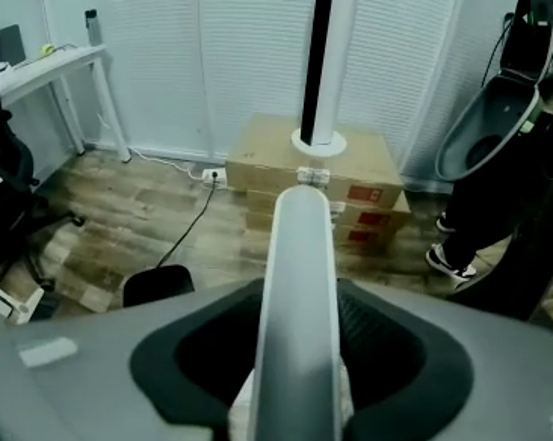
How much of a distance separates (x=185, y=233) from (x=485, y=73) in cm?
167.1

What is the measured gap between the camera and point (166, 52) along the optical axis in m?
0.909

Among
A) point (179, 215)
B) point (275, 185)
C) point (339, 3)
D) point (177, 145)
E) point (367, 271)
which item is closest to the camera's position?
point (339, 3)

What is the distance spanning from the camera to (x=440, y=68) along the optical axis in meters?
0.749

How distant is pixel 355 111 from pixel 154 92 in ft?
3.685

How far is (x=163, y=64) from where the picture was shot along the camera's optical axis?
0.961m

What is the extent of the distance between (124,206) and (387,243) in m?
1.393

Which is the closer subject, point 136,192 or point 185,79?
point 185,79

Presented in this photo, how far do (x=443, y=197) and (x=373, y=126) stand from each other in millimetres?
730

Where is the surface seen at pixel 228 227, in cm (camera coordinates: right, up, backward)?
(-23.2, -3.6, -112.9)

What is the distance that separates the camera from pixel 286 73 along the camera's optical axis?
0.929 m

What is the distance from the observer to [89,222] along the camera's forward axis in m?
1.097

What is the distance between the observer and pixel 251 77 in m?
0.973

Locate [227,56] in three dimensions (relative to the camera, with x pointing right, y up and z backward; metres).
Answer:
(-0.254, 0.763, -0.903)

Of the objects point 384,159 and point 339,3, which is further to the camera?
point 384,159

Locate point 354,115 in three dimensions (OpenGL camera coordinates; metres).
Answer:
(0.395, 0.526, -1.031)

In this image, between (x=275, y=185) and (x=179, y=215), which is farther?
(x=179, y=215)

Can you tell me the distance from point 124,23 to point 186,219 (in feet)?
3.563

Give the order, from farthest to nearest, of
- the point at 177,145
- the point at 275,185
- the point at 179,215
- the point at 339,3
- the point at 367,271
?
the point at 177,145, the point at 179,215, the point at 367,271, the point at 275,185, the point at 339,3

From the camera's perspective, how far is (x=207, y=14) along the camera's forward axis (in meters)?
0.755

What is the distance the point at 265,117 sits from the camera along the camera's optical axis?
1083mm

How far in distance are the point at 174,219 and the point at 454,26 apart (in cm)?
162.7

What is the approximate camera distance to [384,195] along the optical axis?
32.35 inches
